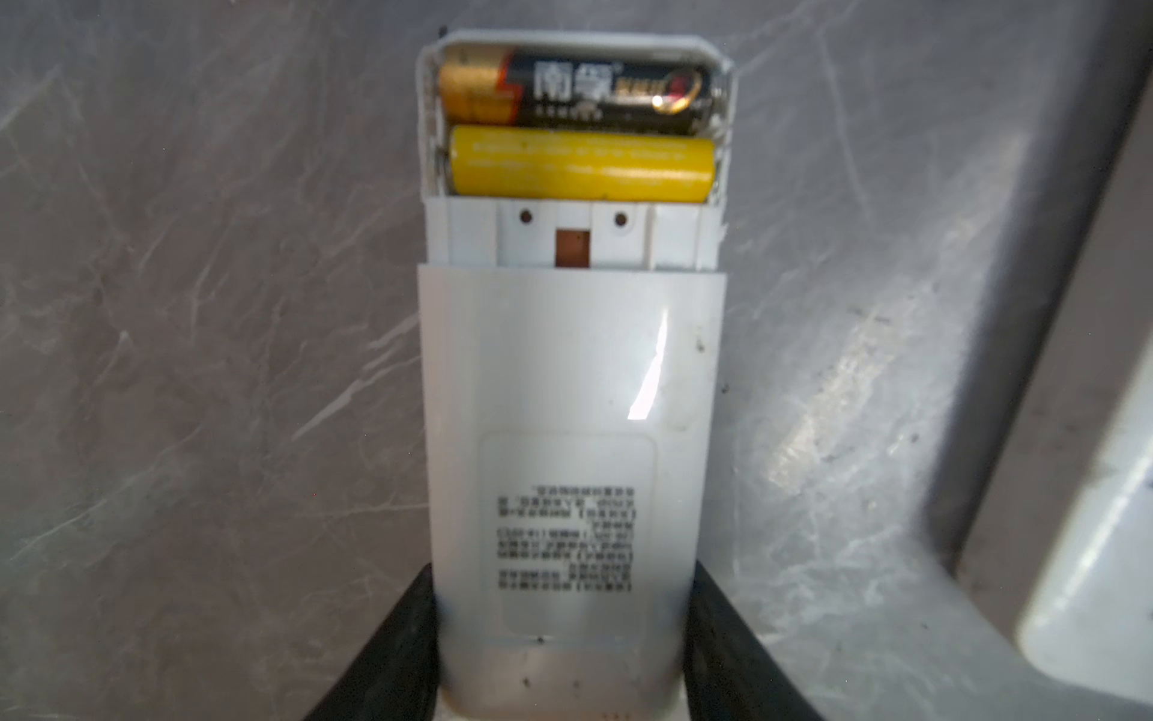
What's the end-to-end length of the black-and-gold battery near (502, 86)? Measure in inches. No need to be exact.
2

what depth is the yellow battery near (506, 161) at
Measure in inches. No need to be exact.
3

